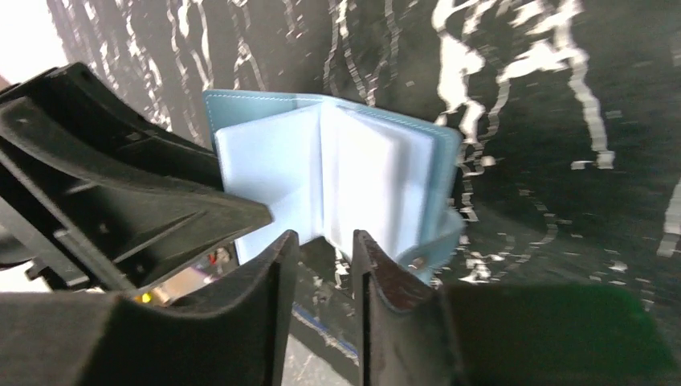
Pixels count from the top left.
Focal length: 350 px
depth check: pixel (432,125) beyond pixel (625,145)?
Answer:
Yes
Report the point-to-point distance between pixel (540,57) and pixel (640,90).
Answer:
~3.3 centimetres
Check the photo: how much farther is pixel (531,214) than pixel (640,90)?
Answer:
~4.1 centimetres
